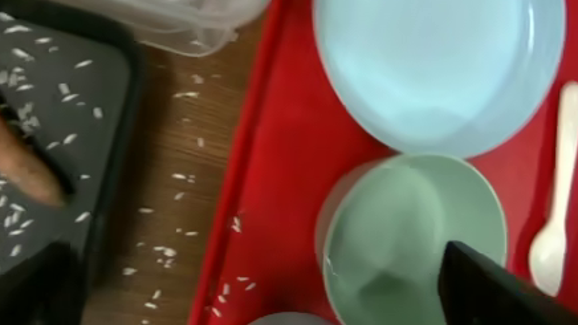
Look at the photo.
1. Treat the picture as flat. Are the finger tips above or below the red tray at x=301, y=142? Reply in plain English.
The finger tips appear below the red tray at x=301, y=142 in the picture.
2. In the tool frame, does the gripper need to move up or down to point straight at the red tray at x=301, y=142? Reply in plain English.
For pointing at the red tray at x=301, y=142, the required vertical shift in the gripper frame is down.
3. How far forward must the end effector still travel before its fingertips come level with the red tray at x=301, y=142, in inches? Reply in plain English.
Along where the gripper points, the separation between its tips and the red tray at x=301, y=142 is 6.6 in.
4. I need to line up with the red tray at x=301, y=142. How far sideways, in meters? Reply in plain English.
The lateral offset of the red tray at x=301, y=142 from the gripper fingertips is 0.025 m right.
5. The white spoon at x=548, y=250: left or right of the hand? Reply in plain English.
To line up with the white spoon at x=548, y=250, the gripper must shift right.
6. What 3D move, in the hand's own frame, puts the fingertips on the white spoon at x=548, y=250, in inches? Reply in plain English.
In gripper coordinates, the offset from the fingertips to the white spoon at x=548, y=250 is 8.3 in right, 6.2 in down and 6.6 in forward.
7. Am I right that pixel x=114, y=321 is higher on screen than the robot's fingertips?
No.
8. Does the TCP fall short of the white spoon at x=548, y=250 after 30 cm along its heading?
No.
